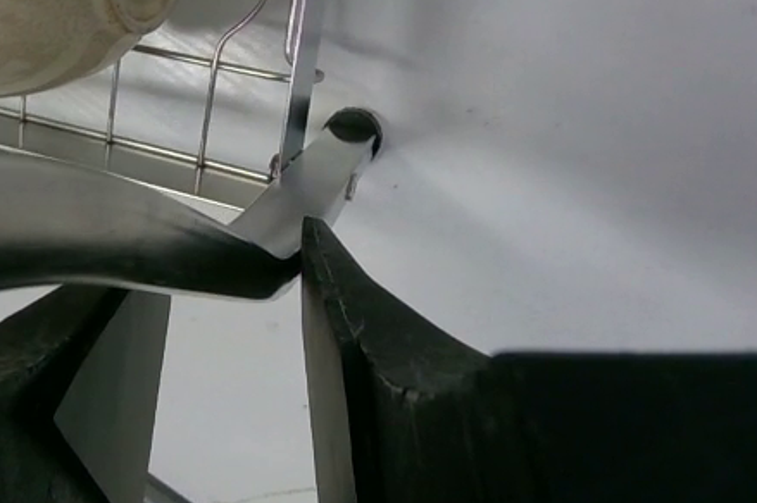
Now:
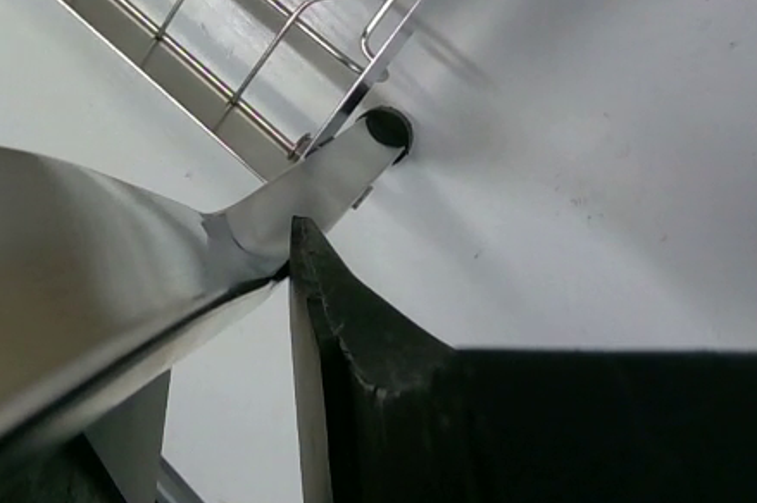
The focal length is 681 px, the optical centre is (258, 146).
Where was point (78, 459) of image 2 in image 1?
on the gripper
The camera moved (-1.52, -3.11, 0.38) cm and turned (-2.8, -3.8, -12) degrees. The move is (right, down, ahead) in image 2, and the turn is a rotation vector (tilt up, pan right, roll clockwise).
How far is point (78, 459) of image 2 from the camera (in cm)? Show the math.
Match in image 1: it moves with the camera, so can't triangulate
Estimated depth: about 7.0 cm
